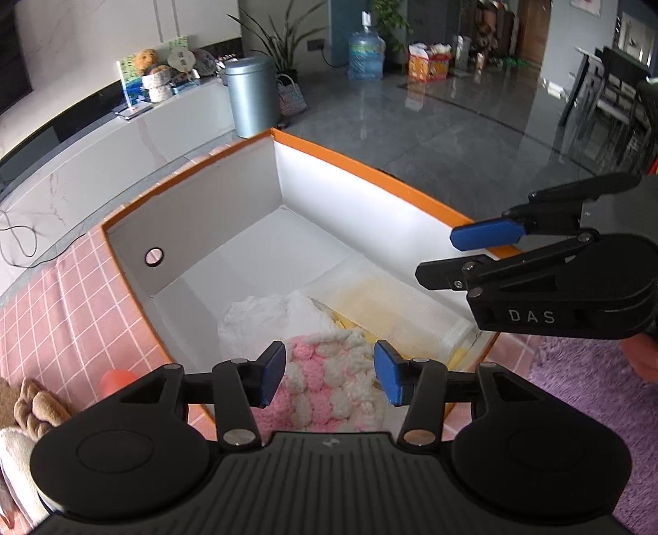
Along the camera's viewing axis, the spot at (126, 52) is 94cm out.
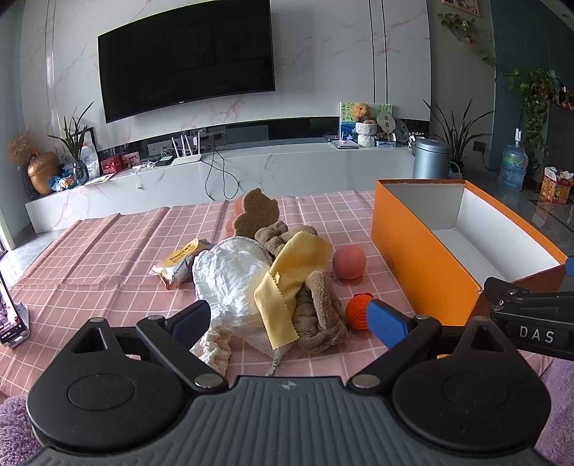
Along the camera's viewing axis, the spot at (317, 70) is 152cm out.
